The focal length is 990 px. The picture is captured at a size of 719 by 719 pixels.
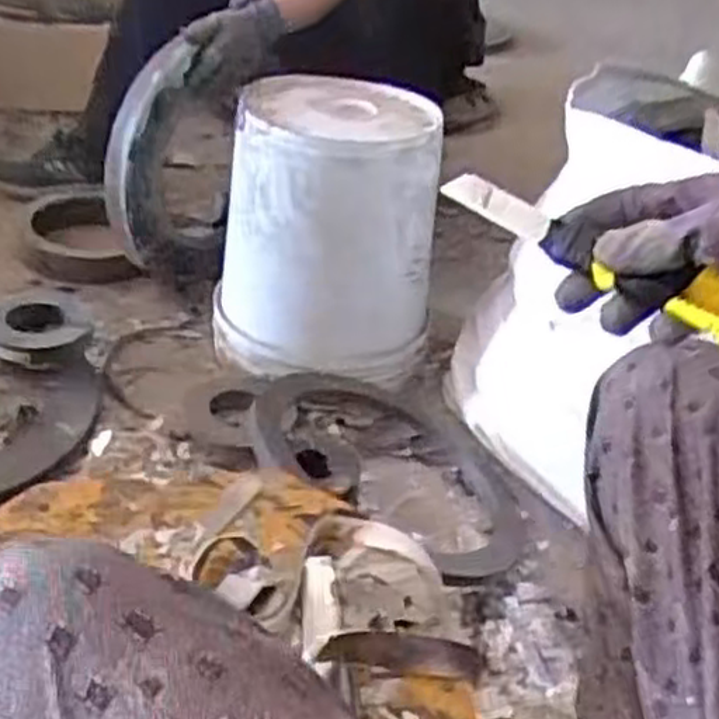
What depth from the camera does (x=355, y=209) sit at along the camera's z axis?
123.8 cm

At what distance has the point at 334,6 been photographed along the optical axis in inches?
56.57

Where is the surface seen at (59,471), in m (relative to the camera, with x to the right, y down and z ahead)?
(-0.365, 0.136, 1.196)

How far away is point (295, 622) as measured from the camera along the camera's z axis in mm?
679

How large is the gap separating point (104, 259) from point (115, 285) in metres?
0.08

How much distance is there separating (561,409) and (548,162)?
142.8 centimetres

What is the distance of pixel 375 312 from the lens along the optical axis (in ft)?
4.58

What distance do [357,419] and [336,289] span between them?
0.583ft

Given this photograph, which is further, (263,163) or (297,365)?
(297,365)

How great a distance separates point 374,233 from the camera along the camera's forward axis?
4.195ft

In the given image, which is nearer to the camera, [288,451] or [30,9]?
[288,451]

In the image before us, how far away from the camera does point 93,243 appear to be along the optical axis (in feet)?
5.36

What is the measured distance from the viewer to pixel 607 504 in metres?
0.68

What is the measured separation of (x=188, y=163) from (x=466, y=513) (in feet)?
3.73

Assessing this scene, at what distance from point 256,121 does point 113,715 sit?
990 mm

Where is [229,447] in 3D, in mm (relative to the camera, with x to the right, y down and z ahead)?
(-166, 112, 1258)

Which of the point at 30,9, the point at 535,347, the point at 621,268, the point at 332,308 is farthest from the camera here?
the point at 30,9

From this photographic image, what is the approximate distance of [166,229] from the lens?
1551mm

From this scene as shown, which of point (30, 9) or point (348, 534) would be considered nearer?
point (348, 534)

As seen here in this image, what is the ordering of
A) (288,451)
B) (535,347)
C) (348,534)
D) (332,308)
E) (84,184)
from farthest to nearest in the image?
1. (84,184)
2. (332,308)
3. (535,347)
4. (288,451)
5. (348,534)

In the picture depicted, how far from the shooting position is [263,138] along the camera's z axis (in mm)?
1203

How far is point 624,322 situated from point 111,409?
2.869 ft

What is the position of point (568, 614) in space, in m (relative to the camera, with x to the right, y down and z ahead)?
(0.229, 0.280, 1.088)
